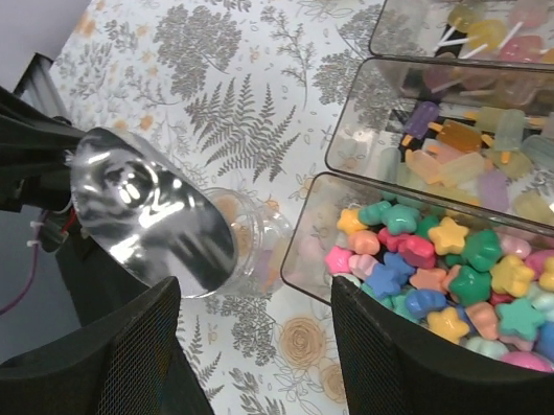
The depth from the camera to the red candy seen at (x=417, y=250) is 25.3 cm.
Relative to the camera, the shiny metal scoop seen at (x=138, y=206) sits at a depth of 19.6 cm.
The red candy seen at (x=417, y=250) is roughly 2.3 cm across.
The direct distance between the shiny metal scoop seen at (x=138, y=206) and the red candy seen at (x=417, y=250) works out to 16.8 cm.
